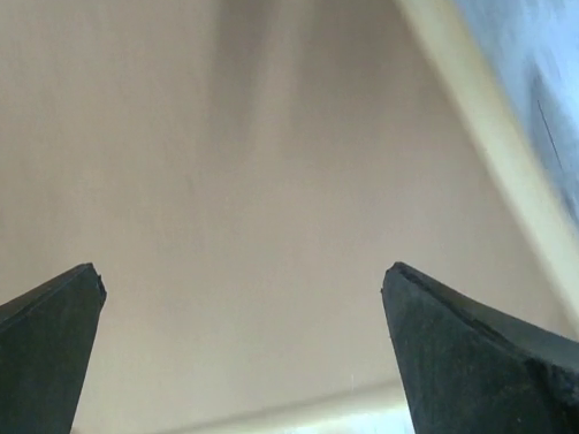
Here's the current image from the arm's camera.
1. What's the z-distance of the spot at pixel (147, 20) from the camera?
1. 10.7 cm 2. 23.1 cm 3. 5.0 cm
2
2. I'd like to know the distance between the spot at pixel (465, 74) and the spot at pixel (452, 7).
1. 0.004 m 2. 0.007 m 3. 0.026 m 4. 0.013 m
3
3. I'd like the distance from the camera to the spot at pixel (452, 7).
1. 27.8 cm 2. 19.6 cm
2
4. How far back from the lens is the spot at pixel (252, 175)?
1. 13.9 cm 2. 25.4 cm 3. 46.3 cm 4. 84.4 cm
2
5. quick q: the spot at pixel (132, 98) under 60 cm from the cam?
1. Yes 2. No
1
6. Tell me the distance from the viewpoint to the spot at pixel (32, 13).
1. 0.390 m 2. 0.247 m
2
